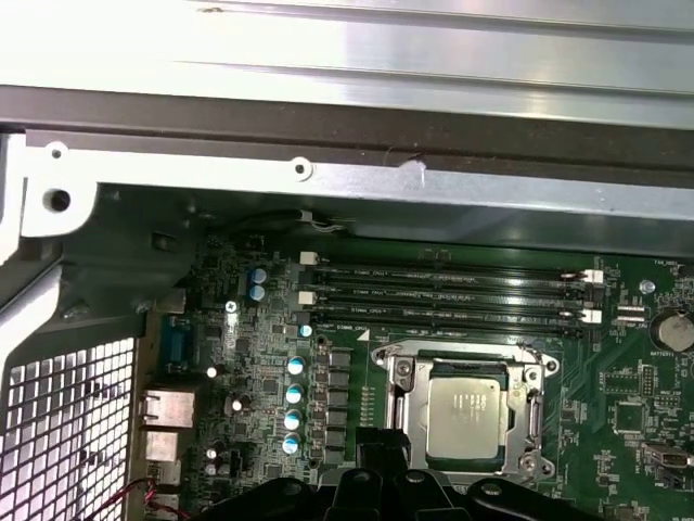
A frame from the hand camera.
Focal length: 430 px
Looking through the camera, pixel (545, 180) is about 88 mm away.
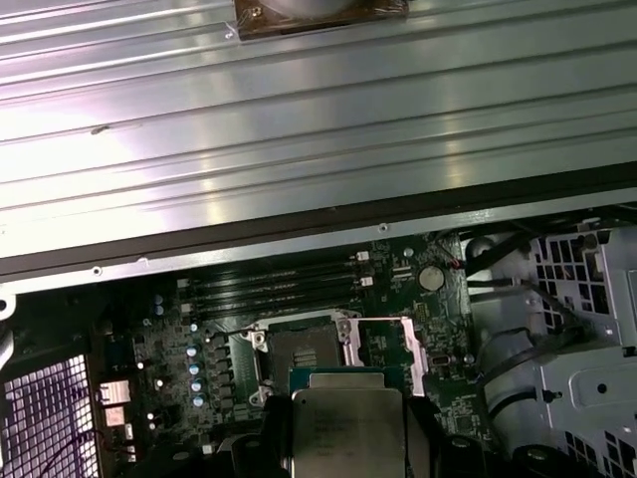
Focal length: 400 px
Looking through the camera, pixel (328, 350) is about 326 mm away.
